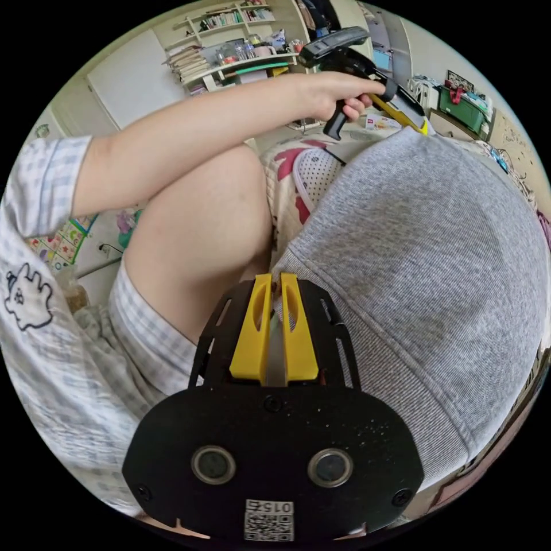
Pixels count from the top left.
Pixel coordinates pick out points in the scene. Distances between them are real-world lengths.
- pixel 239,337 to pixel 238,411 straight line: 3.6 cm
- pixel 239,337 camera range: 7.4 cm
- depth to pixel 241,332: 7.6 cm
- farther from viewpoint pixel 259,404 vs pixel 245,350: pixel 245,350
- 3D distance between pixel 251,361 and pixel 241,332: 1.7 cm
- depth of pixel 248,362: 6.4 cm
- distance from pixel 259,404 to pixel 248,362: 2.1 cm
